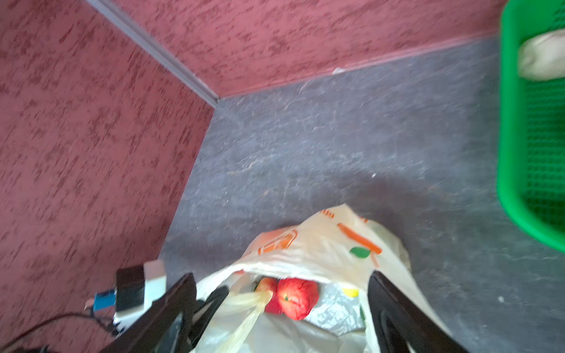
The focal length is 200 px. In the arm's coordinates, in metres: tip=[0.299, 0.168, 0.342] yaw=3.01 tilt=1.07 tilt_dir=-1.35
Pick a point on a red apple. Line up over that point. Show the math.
Red apple: pixel (297, 292)
Spot straight below the gripper: (346, 285)
Error right in the picture ~ -0.130 m
Error up in the picture ~ -0.008 m
Picture right, in the arm's axes = (cos(yaw), sin(yaw)) = (cos(3.01), sin(3.01)) = (-0.991, 0.131)
Picture up, in the arm's axes = (-sin(yaw), cos(yaw)) = (-0.131, -0.991)
Move = error right * picture right + error up * picture up = -0.130 * (-0.991, 0.131) + (-0.008) * (-0.131, -0.991) = (0.130, -0.009) m
Goal = tip + move = (0.299, 0.168) + (0.130, -0.009) = (0.429, 0.159) m
Distance to move = sqrt(0.130**2 + (-0.009)**2) = 0.130 m
Lined up before the move (within 0.02 m)? 0.130 >= 0.02, so no
